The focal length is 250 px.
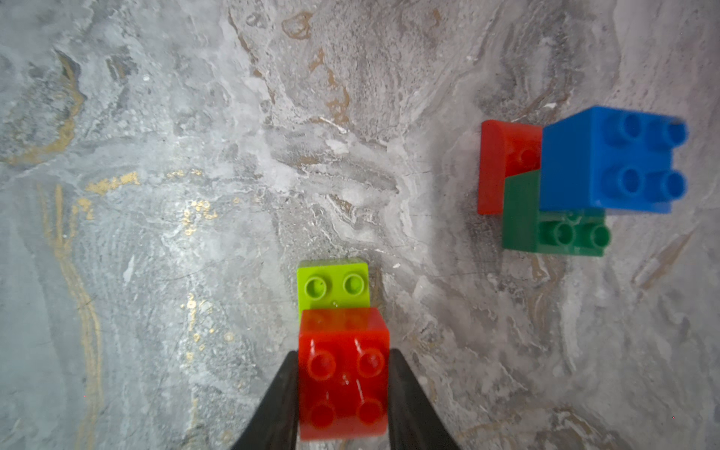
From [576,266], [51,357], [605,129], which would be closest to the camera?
[605,129]

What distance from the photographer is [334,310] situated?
10.4cm

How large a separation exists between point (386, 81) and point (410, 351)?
0.136 m

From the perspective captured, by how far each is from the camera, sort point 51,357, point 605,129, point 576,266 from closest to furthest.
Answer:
1. point 605,129
2. point 51,357
3. point 576,266

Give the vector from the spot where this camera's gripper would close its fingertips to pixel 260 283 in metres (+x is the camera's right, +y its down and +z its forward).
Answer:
(-0.044, -0.022, 0.031)

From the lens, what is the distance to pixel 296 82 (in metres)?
0.130

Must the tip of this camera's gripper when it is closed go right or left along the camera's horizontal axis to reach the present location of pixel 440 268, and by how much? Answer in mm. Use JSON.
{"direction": "right", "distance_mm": 51}

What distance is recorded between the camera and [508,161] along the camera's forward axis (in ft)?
0.396

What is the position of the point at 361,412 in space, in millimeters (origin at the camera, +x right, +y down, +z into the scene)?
(5, 60, 84)

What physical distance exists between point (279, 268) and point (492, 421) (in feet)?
0.466

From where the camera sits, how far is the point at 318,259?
0.130 m

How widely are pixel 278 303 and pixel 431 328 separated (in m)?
0.083

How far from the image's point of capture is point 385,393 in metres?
0.086

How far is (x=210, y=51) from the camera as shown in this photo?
0.411 feet

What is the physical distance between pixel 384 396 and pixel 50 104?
187mm

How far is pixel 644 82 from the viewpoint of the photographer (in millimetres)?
155

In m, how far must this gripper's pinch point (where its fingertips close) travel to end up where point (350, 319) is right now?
0.016

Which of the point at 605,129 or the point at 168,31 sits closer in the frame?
the point at 605,129

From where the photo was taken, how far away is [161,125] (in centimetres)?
12.2

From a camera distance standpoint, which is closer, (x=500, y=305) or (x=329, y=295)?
(x=329, y=295)

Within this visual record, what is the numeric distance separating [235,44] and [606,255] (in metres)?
0.236

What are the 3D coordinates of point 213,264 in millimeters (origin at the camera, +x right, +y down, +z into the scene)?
(-65, 20, 124)

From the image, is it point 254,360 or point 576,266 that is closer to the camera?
point 254,360

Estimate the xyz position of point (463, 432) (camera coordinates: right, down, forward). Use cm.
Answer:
(6.5, 10.8, 13.7)

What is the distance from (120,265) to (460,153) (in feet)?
0.592

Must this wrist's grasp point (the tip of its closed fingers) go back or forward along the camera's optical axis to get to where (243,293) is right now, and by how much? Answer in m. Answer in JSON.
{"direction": "forward", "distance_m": 0.030}

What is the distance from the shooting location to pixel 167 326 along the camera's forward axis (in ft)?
0.398
